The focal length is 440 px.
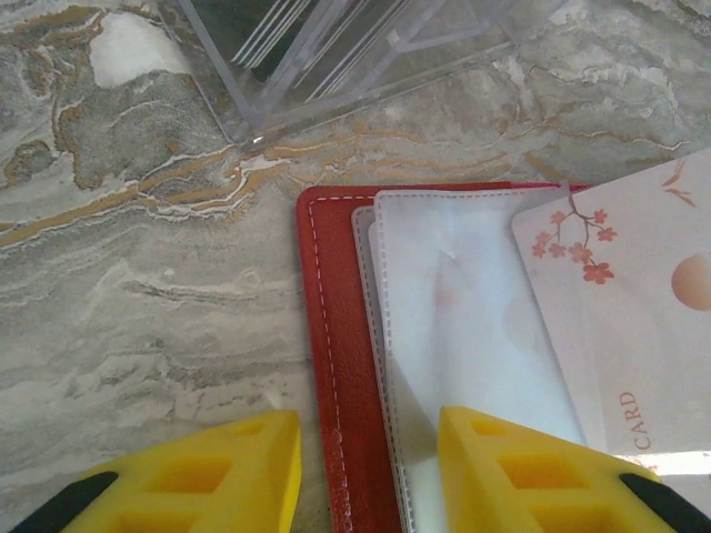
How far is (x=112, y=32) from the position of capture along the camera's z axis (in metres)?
0.10

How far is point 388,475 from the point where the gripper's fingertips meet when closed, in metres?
0.01

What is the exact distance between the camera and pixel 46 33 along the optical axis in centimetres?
9.3

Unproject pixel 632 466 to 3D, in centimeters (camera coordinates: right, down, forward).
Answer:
(4.0, 3.0, 6.4)

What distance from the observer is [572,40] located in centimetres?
14.3

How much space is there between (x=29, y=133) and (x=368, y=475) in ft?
0.33

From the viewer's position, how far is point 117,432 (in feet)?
0.28

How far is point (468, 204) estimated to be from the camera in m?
0.11

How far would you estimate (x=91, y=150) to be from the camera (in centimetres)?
9.2

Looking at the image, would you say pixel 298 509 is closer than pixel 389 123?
Yes

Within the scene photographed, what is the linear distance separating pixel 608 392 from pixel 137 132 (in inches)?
4.93

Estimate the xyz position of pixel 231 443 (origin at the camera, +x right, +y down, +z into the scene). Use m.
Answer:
(-0.022, 0.029, 0.072)

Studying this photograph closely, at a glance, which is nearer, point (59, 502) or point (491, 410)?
point (59, 502)

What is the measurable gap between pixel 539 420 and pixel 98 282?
0.337 feet

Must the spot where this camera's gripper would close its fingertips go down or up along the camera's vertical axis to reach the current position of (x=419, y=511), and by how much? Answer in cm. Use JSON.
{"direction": "down", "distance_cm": 1.8}

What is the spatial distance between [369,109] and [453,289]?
52 mm

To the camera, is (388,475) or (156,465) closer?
(156,465)

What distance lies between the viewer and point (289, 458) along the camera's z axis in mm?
84

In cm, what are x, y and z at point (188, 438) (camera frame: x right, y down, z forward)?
(-2.9, 2.9, 7.4)

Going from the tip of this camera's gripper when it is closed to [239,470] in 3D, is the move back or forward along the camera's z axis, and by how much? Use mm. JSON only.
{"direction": "back", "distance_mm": 28}

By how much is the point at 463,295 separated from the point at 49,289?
0.287 feet

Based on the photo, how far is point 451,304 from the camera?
0.10 metres

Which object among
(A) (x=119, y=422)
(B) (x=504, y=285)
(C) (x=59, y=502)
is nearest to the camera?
(C) (x=59, y=502)

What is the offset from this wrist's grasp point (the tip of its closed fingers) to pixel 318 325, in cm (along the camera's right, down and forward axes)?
(-1.1, -2.2, 0.5)

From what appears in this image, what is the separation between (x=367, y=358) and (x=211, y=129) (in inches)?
2.51

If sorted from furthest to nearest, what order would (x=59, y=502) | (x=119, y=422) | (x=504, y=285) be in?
(x=504, y=285) → (x=119, y=422) → (x=59, y=502)

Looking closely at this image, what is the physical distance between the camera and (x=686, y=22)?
0.537 feet
